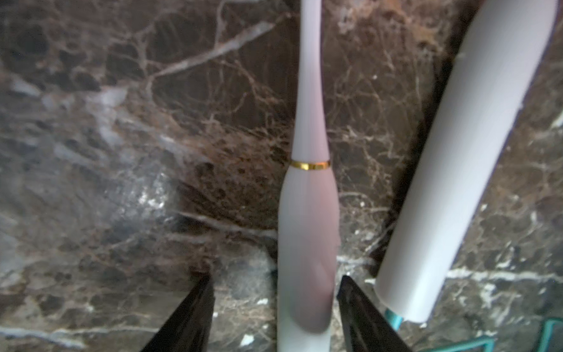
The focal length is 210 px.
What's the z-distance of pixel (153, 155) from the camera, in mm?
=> roughly 77 mm
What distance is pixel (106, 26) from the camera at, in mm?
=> roughly 63 mm
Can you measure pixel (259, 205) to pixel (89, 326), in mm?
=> roughly 87 mm
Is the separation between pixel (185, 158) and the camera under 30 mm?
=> no
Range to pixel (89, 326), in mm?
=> roughly 91 mm
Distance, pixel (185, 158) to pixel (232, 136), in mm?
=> roughly 19 mm
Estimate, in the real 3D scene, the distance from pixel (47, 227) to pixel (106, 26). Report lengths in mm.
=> roughly 70 mm
